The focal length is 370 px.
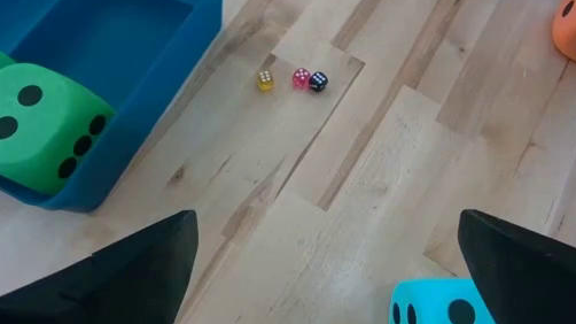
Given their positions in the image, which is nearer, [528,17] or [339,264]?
[339,264]

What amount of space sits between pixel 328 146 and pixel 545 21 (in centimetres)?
29.8

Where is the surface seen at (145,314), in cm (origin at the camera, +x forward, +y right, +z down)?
(7.8, -3.0, 3.2)

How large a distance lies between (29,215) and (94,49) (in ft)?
0.553

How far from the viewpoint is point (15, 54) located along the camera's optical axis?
36.6 centimetres

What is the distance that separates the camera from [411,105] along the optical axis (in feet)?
1.195

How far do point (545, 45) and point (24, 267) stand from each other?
54.7 centimetres

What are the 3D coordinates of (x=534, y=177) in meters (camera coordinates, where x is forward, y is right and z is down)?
(0.342, 0.232, 0.015)

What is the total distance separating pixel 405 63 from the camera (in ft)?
1.250

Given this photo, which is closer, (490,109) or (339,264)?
(339,264)

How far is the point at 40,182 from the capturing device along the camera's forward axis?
261mm

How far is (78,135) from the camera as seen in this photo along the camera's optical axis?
272 mm

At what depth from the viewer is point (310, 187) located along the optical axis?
0.332 metres

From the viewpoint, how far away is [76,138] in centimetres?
27.1

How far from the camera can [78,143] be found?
0.274 meters

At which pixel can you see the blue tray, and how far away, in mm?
(146, 17), 388 mm

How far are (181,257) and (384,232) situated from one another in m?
0.254

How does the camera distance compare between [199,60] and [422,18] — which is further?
[422,18]
